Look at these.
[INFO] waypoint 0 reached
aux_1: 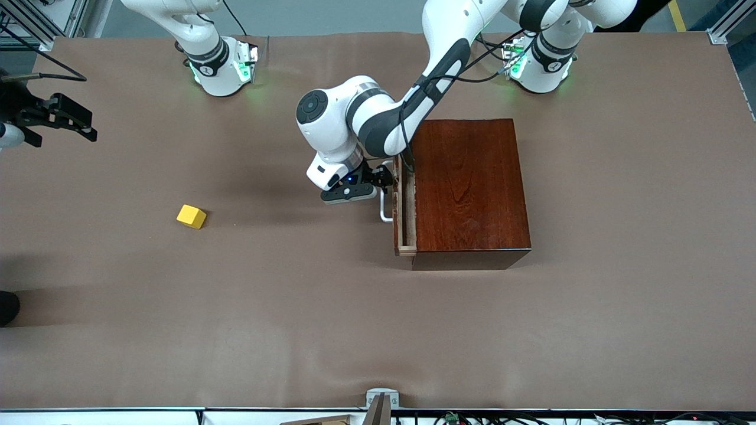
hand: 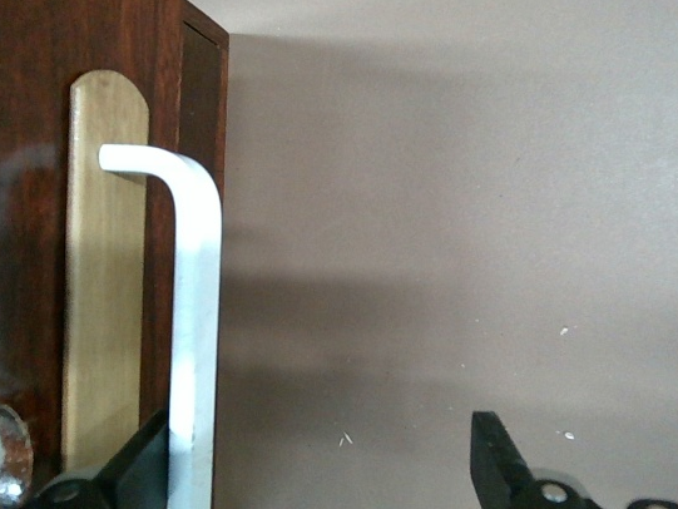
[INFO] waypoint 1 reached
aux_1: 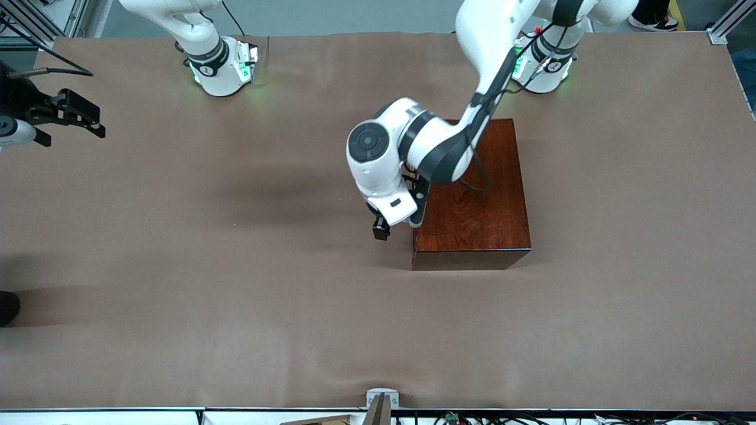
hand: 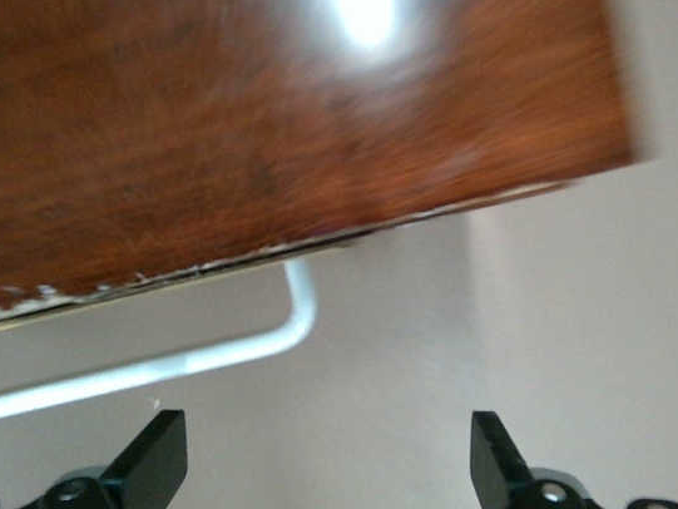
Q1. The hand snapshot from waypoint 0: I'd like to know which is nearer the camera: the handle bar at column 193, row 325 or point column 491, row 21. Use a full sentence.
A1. Comparing the handle bar at column 193, row 325 with point column 491, row 21, the nearer to the camera is the handle bar at column 193, row 325.

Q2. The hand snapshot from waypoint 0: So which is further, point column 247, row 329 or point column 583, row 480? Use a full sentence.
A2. Ranking point column 247, row 329 and point column 583, row 480 by depth, the farther comes out as point column 247, row 329.

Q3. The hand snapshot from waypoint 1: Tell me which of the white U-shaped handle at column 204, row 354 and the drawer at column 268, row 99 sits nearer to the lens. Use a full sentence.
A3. Checking the white U-shaped handle at column 204, row 354 against the drawer at column 268, row 99, the one with less depth is the drawer.

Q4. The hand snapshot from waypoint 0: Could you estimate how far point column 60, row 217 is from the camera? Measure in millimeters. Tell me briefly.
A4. Point column 60, row 217 is at a depth of 130mm.

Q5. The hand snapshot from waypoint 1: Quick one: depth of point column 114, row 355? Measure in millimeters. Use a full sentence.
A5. Seen from the camera, point column 114, row 355 lies at a depth of 336mm.

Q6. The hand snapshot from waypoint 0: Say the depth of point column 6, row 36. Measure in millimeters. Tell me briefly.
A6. Point column 6, row 36 sits 119mm from the camera.

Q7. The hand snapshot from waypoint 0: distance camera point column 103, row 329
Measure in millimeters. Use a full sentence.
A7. Point column 103, row 329 has a depth from the camera of 137mm.

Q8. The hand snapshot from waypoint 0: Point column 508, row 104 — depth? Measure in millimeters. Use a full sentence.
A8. The z-distance from the camera to point column 508, row 104 is 249mm.

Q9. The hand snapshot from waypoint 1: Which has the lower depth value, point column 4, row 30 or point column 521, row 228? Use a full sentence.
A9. Point column 4, row 30 and point column 521, row 228 differ in depth, and the closer of them is point column 4, row 30.

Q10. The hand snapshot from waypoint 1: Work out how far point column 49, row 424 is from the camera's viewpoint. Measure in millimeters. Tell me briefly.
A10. Point column 49, row 424 sits 341mm from the camera.

